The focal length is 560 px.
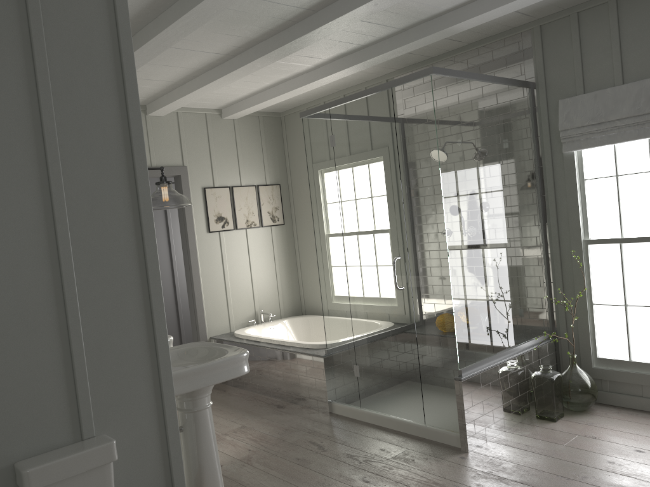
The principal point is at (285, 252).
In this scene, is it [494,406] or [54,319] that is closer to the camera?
[54,319]

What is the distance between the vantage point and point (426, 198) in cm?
352

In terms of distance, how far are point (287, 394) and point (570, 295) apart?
235cm

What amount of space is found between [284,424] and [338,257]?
4.39ft

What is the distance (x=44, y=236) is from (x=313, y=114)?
8.61ft

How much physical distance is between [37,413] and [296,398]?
2.93 metres

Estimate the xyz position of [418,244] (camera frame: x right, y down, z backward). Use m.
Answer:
(0.85, -0.05, -3.61)

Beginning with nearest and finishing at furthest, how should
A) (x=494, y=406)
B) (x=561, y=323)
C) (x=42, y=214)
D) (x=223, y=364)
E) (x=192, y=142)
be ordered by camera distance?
(x=42, y=214) → (x=223, y=364) → (x=494, y=406) → (x=561, y=323) → (x=192, y=142)

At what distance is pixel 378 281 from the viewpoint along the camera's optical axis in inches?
154

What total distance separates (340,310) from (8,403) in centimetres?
267

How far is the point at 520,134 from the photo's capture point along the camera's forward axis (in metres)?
4.03

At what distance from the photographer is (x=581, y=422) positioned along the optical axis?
12.2ft

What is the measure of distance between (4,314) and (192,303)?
144 inches

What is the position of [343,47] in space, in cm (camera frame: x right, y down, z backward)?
(43, -153, -421)

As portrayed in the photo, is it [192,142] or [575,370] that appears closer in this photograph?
[575,370]

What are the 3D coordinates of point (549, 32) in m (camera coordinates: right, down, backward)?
(1.88, -1.56, -3.99)

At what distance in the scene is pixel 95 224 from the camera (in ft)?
7.11

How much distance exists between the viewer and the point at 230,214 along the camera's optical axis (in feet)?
19.3

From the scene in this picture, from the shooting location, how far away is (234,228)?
19.3ft

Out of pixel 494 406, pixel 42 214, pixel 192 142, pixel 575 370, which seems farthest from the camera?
pixel 192 142

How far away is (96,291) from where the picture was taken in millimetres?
2160

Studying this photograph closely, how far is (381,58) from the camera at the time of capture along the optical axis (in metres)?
4.26

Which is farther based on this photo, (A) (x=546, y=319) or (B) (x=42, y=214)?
(A) (x=546, y=319)
